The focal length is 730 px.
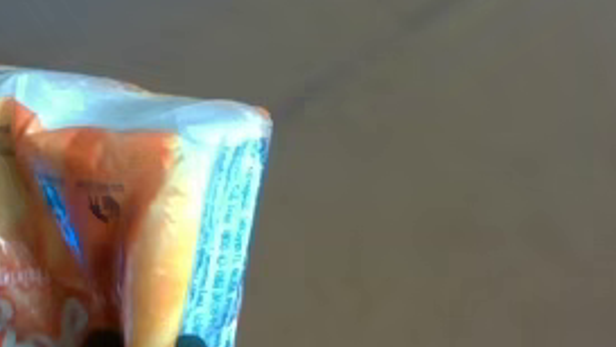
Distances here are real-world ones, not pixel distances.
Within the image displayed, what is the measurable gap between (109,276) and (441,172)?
184 millimetres

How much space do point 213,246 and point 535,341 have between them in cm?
28.0

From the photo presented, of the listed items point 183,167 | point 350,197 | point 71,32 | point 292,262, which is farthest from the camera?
point 292,262

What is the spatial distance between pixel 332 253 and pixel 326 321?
1.90 inches

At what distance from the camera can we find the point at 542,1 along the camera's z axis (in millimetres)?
211

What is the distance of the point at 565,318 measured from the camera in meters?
0.333

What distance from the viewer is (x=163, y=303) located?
8.5cm

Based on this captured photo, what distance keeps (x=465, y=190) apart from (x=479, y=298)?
0.069m

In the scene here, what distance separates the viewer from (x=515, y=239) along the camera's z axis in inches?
11.43

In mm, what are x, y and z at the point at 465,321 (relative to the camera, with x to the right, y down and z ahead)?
(63, 60, 331)

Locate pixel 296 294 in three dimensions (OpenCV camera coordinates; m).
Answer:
(-0.006, 0.049, 0.311)

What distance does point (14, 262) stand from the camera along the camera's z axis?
0.095 m

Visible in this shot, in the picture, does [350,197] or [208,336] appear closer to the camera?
[208,336]

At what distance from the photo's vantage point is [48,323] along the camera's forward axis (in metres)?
0.095

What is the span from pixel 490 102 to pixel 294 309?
0.130m

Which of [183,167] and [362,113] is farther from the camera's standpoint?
[362,113]

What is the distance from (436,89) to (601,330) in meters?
0.161

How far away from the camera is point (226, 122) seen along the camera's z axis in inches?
3.70

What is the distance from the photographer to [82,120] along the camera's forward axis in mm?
92

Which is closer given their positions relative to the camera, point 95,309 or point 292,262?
point 95,309

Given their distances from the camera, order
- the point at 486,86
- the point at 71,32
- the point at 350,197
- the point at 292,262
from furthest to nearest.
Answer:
the point at 292,262 > the point at 350,197 > the point at 486,86 > the point at 71,32

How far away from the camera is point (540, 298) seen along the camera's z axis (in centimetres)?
32.1

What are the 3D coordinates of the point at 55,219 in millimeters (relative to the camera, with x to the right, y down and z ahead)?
(-33, 6, 91)
